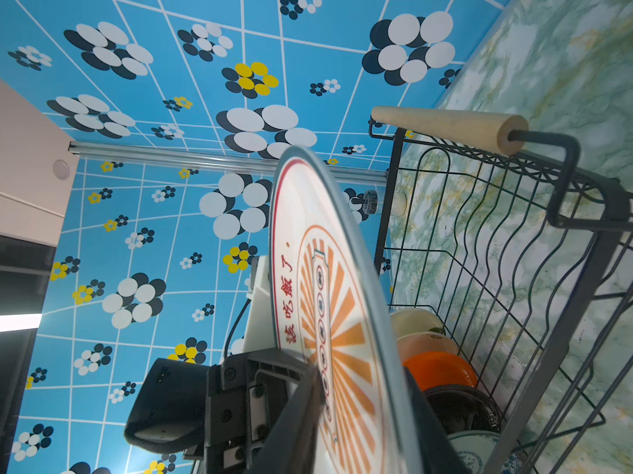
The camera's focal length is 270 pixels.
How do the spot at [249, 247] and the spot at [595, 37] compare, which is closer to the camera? the spot at [595, 37]
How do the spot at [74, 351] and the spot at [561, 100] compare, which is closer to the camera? the spot at [561, 100]
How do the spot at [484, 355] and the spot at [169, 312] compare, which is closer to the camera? the spot at [484, 355]
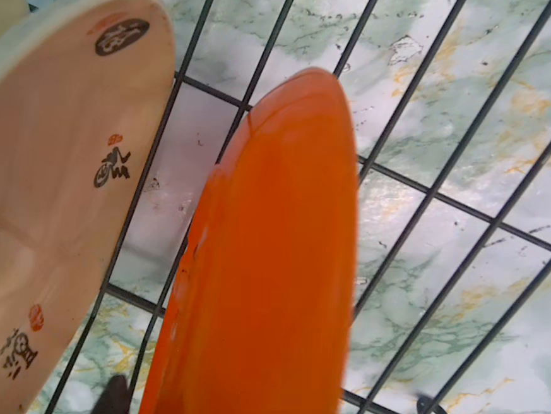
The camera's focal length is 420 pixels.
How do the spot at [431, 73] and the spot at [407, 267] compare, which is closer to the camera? the spot at [431, 73]
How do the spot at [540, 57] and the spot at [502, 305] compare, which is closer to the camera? the spot at [540, 57]
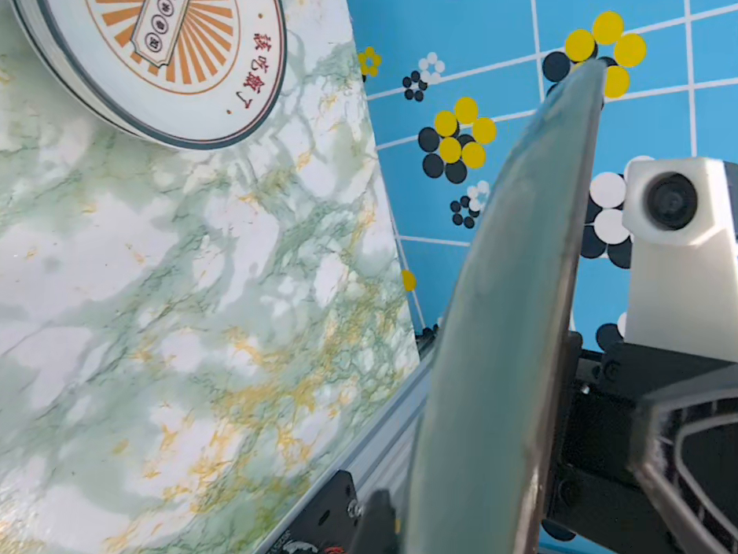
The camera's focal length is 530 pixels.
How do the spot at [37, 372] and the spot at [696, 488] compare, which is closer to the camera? the spot at [696, 488]
